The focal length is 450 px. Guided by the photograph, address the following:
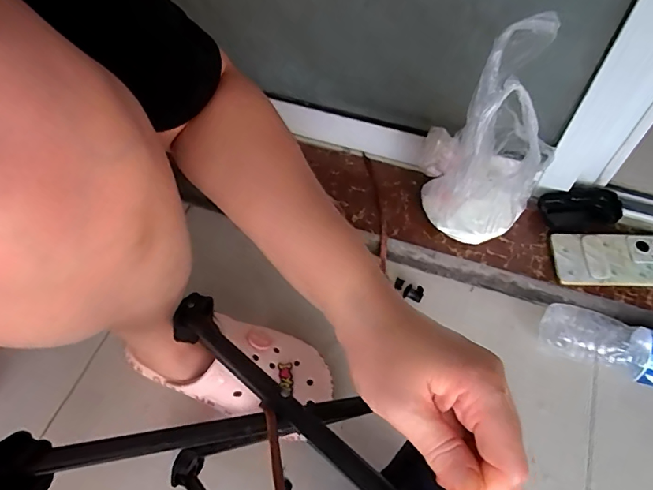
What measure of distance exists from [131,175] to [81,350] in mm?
539

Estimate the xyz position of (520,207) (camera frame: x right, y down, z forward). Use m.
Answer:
(0.256, -0.049, 0.564)

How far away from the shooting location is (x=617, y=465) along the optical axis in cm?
46.8

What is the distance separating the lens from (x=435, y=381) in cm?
22.1

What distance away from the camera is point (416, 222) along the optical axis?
2.019 ft

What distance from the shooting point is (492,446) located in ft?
0.668

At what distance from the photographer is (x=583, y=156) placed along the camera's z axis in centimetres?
54.1

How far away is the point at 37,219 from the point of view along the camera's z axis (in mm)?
160

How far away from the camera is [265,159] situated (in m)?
0.308

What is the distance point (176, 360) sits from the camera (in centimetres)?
47.5

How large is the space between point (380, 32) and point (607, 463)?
1.816ft

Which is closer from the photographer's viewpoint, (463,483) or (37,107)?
(37,107)

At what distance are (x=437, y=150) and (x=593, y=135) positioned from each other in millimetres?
192

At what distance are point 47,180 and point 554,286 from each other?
0.555 metres

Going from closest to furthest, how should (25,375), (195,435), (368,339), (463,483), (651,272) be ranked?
(463,483), (368,339), (195,435), (651,272), (25,375)

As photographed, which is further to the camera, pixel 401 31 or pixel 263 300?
pixel 263 300

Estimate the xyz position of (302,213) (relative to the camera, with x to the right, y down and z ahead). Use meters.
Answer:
(-0.014, -0.020, 0.293)

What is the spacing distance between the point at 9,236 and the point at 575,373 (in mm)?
550

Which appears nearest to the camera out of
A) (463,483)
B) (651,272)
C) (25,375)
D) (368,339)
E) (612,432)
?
(463,483)

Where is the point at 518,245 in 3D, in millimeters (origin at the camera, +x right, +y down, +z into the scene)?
(261, 1, 582)

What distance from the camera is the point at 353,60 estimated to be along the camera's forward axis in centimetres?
55.9

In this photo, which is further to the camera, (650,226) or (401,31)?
(650,226)

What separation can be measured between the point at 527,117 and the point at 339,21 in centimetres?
24.5
